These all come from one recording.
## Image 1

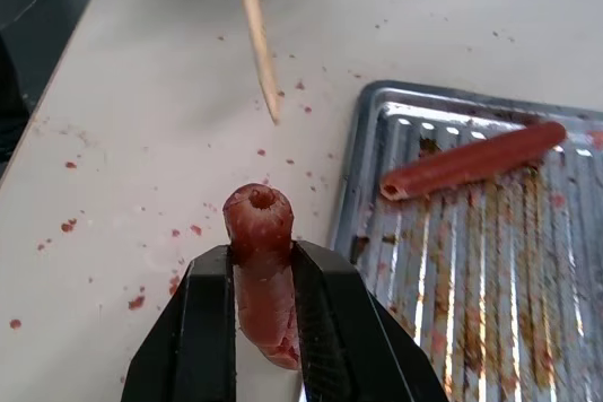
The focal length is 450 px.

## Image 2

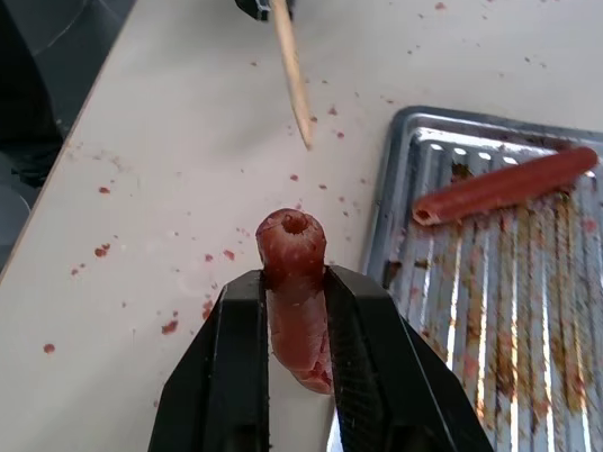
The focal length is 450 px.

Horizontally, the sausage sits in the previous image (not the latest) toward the right.
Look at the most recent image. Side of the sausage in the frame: right.
